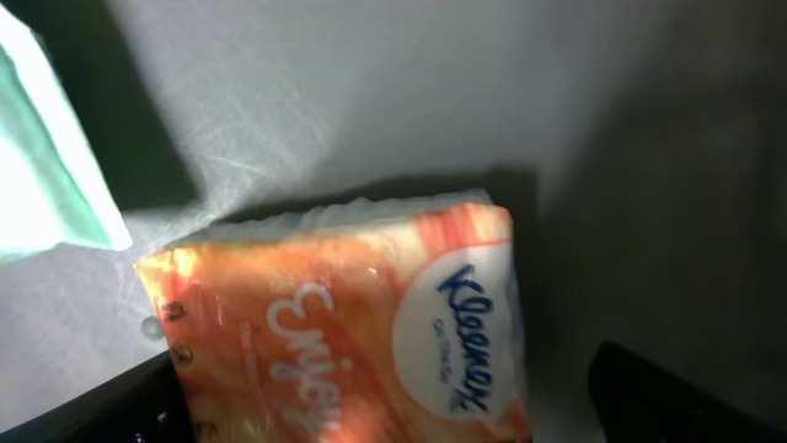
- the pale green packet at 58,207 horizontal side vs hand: left
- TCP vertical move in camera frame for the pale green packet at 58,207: up
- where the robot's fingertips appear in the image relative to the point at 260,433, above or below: above
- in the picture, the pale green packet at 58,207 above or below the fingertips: above
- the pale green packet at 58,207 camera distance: 7.9cm
